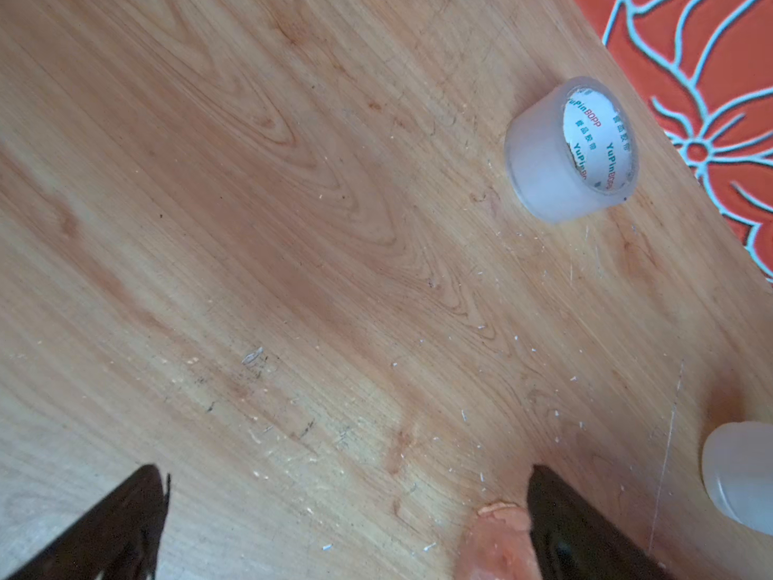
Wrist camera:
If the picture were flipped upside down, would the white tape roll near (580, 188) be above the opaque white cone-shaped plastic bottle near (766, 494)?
No.
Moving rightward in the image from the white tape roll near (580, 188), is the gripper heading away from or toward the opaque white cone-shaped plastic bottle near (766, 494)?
Toward.
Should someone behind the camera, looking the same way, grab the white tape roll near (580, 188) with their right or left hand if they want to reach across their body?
Left.
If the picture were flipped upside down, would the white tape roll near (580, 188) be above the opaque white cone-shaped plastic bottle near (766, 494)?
No.
